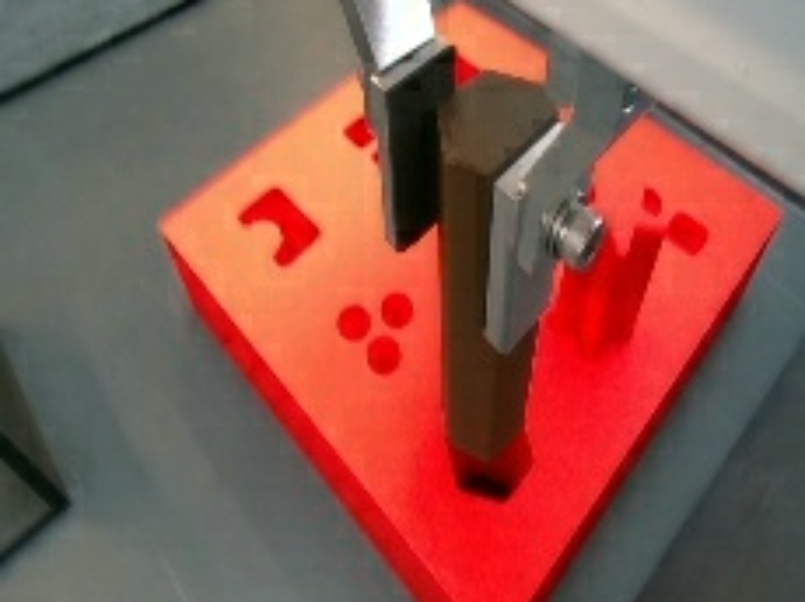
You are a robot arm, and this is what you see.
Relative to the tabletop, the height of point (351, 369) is 50 mm.
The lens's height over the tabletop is 244 mm.
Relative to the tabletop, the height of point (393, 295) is 49 mm.
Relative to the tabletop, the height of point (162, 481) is 0 mm.
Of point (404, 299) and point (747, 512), point (747, 512) is lower.
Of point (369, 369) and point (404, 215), point (404, 215) is higher.
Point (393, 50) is 172 mm above the tabletop.
